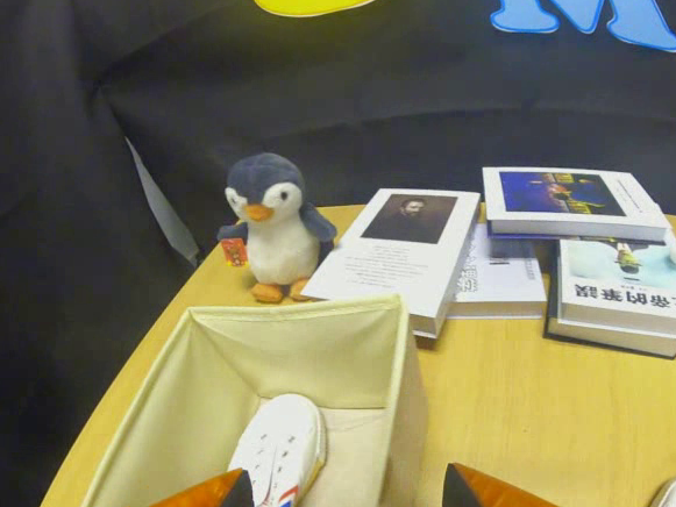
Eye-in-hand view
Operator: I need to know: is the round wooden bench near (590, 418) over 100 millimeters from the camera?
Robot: yes
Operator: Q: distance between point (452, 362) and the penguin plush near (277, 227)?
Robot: Roughly 29.1 centimeters in a straight line.
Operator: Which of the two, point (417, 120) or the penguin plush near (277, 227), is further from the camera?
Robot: My answer is point (417, 120).
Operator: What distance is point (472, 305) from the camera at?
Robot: I'd say 42.5 centimeters.
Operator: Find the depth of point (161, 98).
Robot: I'd say 81.3 centimeters.
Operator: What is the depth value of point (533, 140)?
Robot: 64.0 centimeters.
